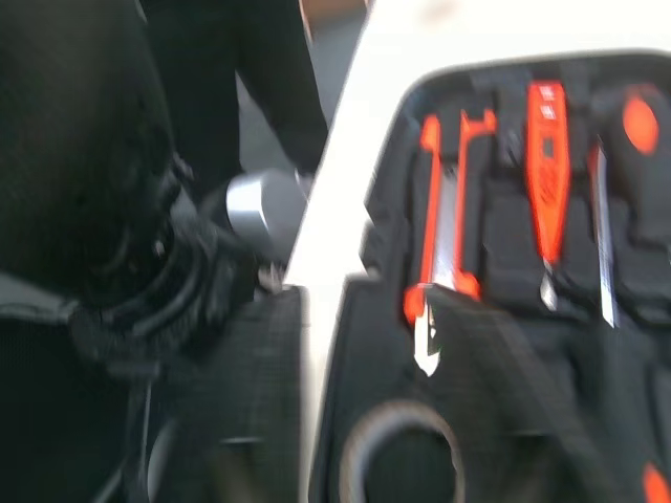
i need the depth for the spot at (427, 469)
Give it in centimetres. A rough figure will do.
14
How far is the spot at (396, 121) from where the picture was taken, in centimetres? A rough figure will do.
22
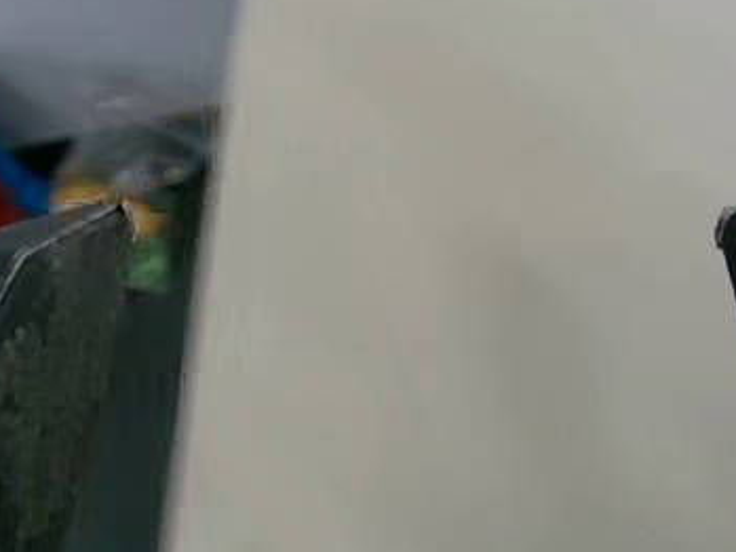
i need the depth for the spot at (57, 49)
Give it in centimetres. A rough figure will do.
87
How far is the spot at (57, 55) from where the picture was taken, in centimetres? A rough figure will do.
88
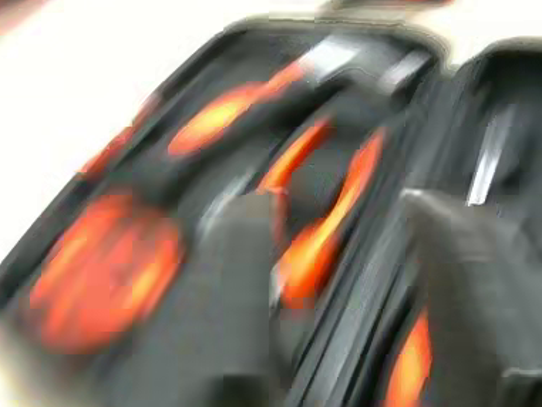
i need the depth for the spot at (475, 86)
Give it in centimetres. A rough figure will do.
28
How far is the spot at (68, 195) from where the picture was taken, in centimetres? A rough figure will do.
26
